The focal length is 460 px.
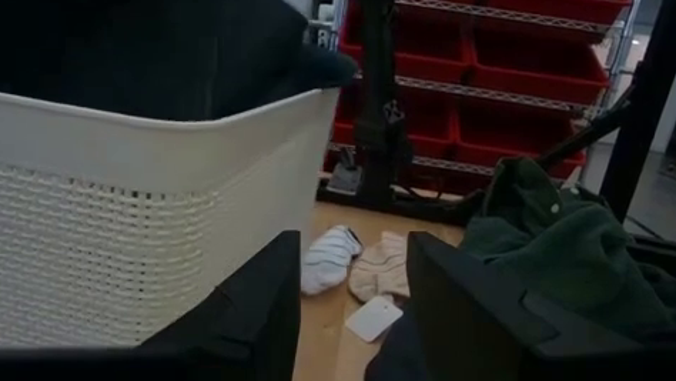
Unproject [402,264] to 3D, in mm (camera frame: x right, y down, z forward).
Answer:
(79, 91, 579)

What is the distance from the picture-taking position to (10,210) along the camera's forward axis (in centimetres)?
18.9

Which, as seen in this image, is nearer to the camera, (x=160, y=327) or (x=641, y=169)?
(x=160, y=327)

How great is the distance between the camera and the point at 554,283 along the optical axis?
0.510 meters

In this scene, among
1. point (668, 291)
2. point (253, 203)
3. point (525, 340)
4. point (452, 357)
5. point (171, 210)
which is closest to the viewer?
point (525, 340)

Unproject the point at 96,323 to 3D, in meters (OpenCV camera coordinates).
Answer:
(-0.109, 0.059, 0.203)

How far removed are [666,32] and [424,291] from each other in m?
0.758

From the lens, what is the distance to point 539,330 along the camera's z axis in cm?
6.4

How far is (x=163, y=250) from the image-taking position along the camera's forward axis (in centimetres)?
19.0

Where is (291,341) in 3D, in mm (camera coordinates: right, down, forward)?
(-9, 30, 92)

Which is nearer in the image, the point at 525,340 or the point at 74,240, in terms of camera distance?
the point at 525,340

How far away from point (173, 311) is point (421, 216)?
591 millimetres

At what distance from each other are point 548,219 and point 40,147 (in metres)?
0.583

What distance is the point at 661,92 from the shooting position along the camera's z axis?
2.239ft

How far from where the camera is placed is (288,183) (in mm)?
302

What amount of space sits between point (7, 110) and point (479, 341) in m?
0.190

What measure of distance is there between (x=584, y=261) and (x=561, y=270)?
25mm

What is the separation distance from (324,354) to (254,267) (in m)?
0.329

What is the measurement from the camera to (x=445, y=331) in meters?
0.086

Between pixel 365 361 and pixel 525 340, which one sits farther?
pixel 365 361

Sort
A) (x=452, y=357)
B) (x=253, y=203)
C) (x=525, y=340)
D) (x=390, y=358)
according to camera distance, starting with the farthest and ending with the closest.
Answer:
(x=390, y=358) > (x=253, y=203) > (x=452, y=357) > (x=525, y=340)

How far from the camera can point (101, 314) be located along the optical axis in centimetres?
20.1

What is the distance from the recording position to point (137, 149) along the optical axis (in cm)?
17.3
